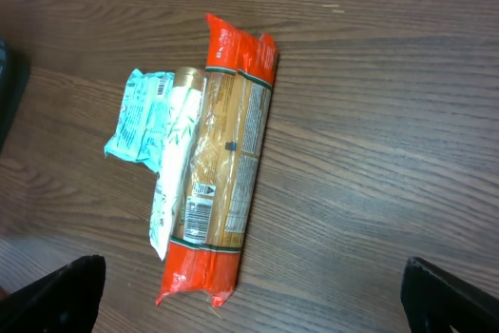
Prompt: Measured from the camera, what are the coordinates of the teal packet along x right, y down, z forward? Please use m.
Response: -0.144, -0.020, 0.381

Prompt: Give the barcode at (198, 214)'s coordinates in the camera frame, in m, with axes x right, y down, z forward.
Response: -0.052, 0.054, 0.306

